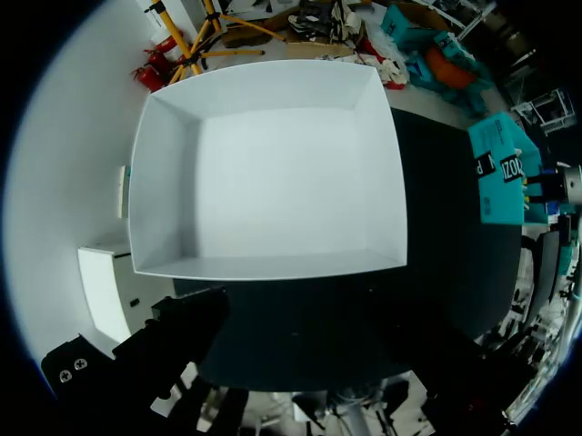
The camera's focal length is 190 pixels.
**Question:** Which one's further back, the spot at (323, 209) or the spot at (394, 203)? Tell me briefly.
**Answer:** The spot at (323, 209).

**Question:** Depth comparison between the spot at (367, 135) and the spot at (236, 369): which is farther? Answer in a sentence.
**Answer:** I think the spot at (236, 369).

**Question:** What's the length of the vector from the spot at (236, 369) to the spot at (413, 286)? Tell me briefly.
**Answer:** About 45.3 centimeters.

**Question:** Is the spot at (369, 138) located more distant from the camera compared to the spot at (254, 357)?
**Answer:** No

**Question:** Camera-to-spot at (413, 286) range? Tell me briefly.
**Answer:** About 34.8 centimeters from the camera.

